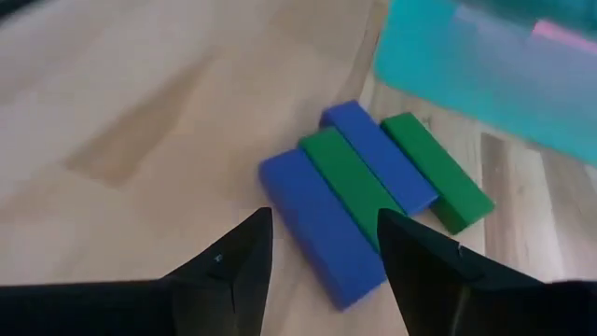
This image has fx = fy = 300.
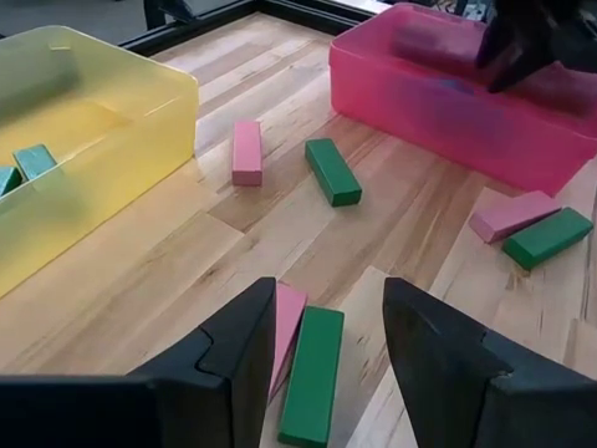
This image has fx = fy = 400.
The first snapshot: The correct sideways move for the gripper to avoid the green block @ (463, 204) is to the left.
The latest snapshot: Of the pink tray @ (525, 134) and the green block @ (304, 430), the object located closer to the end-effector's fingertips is the green block.
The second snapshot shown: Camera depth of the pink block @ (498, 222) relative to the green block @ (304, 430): farther.
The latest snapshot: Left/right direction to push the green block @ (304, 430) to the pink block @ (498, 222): right.
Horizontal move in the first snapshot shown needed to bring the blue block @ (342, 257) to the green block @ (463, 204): right.
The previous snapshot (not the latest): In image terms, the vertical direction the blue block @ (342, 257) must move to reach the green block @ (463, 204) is up.
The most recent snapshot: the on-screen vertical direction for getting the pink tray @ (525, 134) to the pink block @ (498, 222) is down
